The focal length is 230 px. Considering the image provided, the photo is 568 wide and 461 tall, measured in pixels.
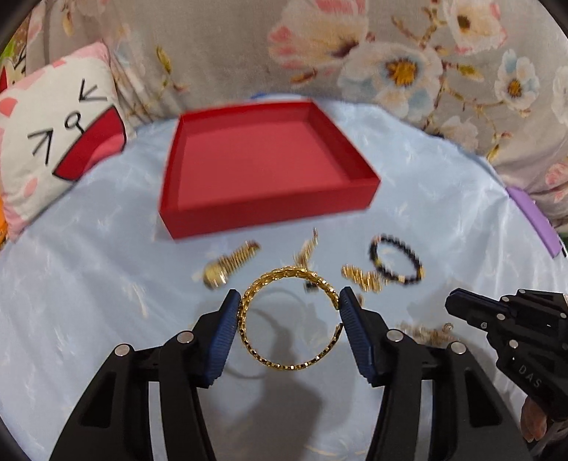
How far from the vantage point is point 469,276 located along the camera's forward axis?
0.689 feet

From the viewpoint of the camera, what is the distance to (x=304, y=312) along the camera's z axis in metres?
0.186

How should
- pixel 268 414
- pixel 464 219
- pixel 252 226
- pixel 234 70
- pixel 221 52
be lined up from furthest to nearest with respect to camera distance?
1. pixel 234 70
2. pixel 221 52
3. pixel 464 219
4. pixel 252 226
5. pixel 268 414

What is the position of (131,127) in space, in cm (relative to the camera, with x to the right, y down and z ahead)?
(-35.6, -24.2, 40.2)

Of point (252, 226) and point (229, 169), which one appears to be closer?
point (252, 226)

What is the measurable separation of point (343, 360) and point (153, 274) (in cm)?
19.2

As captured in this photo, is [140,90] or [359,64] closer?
[359,64]

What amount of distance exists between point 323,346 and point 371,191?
7.00 inches

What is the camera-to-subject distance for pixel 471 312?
11.3 cm

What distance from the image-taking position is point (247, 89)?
1.325 ft

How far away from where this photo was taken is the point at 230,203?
20.9 cm

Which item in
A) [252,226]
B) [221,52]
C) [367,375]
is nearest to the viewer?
[367,375]

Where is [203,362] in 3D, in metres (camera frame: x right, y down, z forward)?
(-0.029, 0.047, 0.068)

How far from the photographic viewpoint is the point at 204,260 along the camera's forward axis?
21.7 centimetres

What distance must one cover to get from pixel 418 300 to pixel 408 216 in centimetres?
12.7

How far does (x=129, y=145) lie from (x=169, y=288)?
0.350m

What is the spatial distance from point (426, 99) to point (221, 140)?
43.0cm

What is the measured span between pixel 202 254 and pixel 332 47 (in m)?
0.405

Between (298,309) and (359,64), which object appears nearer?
(298,309)

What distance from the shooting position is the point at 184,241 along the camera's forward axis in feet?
0.758

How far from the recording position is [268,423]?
11.8 centimetres

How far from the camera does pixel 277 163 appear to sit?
12.74 inches

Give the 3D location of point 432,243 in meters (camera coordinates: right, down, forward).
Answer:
(0.190, 0.016, 0.246)
